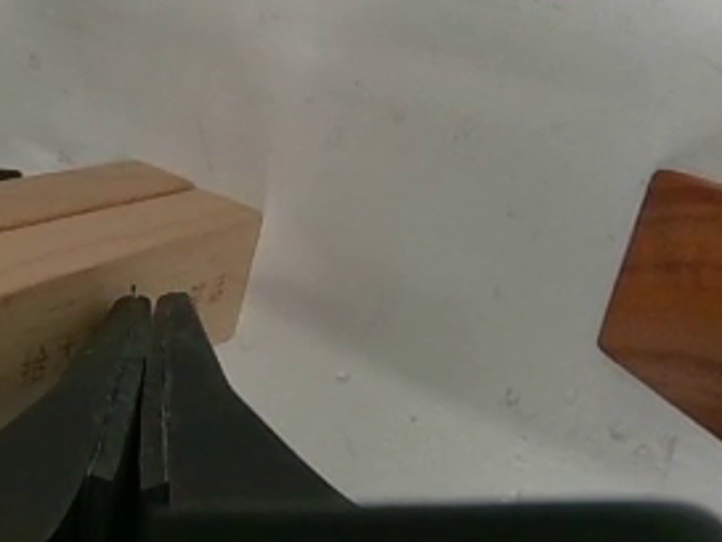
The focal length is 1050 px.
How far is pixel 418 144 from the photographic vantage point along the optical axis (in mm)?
172

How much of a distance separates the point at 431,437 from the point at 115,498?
0.344ft

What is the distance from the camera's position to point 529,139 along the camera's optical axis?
0.542ft

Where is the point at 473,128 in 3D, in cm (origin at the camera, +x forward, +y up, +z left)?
(16.8, 2.2, -1.7)

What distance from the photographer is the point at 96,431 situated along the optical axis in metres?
0.09

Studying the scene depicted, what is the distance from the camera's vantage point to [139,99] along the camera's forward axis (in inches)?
7.42

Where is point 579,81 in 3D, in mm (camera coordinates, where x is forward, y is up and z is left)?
(161, 28, -32)

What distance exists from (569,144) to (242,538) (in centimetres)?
13.7

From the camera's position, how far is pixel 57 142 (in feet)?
0.65

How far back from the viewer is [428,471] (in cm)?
18.2

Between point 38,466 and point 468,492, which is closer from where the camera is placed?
point 38,466

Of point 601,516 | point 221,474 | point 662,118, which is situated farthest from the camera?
point 662,118

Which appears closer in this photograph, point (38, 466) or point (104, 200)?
point (38, 466)

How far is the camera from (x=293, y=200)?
0.18 metres

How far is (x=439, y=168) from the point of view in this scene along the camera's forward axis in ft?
0.56

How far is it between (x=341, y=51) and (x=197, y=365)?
78 mm

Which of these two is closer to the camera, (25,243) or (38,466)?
(38,466)

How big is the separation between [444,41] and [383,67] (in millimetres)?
11

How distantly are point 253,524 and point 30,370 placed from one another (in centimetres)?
10.3

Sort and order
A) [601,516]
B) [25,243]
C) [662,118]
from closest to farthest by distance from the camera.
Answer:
[601,516] < [25,243] < [662,118]

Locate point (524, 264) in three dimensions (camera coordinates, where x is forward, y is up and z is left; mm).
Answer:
(169, 1, -25)

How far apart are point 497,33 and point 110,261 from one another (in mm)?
70

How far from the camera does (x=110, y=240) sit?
0.477 feet
